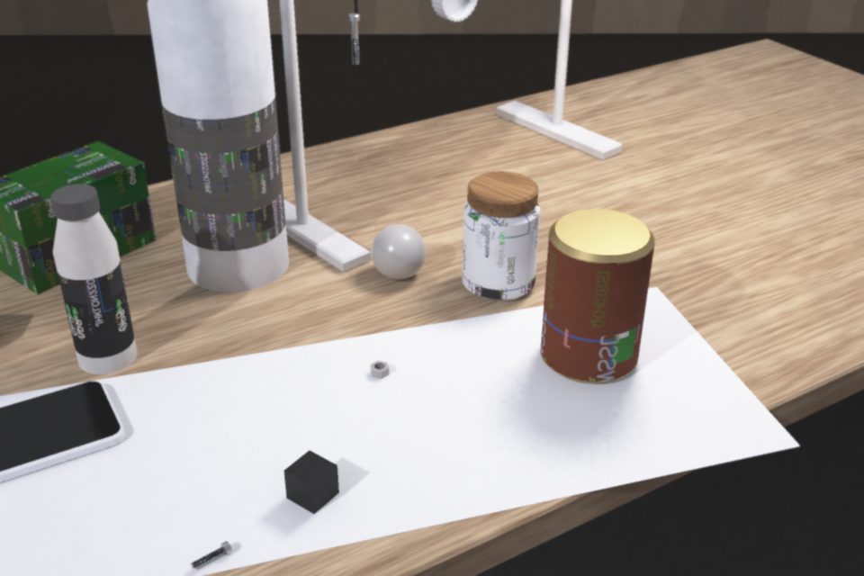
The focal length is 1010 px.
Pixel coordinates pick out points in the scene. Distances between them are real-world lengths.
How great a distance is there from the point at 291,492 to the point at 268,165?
0.29 metres

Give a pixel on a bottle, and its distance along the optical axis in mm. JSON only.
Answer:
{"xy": [92, 283], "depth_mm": 709}

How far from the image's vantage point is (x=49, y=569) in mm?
592

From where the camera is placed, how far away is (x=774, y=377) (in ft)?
2.46

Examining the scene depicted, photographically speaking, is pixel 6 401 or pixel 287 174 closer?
pixel 6 401

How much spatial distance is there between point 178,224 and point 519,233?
33.9 cm

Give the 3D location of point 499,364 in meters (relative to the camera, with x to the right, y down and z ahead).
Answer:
(0.051, 0.058, 0.762)

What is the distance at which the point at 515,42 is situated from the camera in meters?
3.38

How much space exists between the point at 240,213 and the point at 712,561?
981 mm

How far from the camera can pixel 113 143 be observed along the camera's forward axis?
2.69 metres

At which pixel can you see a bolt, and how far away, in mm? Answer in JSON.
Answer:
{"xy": [212, 554], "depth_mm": 595}

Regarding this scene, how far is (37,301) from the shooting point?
832 mm

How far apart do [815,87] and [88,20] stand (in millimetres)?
2780

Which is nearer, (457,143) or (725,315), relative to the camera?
(725,315)

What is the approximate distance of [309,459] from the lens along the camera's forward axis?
638 millimetres

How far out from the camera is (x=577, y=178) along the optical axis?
3.373 ft

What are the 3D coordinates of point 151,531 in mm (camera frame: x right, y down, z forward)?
(-171, 149, 618)

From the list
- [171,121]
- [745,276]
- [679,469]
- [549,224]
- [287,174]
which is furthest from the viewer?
[287,174]

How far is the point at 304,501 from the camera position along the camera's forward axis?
631 mm
